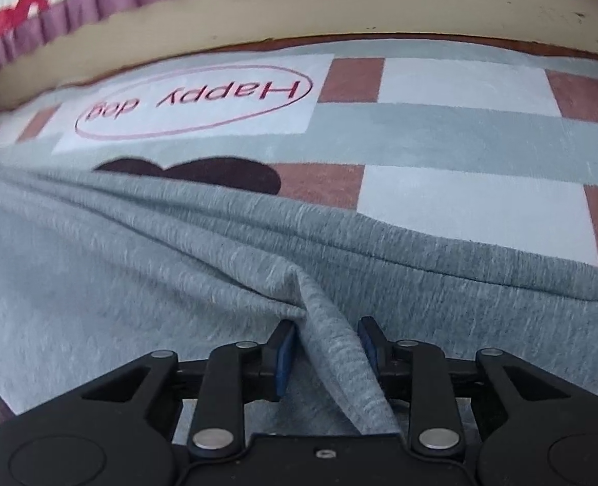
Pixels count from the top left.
Compute the depth of the spot at (x=54, y=95) in camera coordinates. In m, please. No need to be exact.
0.44 m
In three-dimensional space, how far apart are the spot at (x=442, y=28) and the spot at (x=532, y=93)? In m, please. No need to be exact.
0.11 m
Measure how far the spot at (x=218, y=16) and the spot at (x=442, y=256) are from each other. In m, please. No need to be exact.
0.33 m
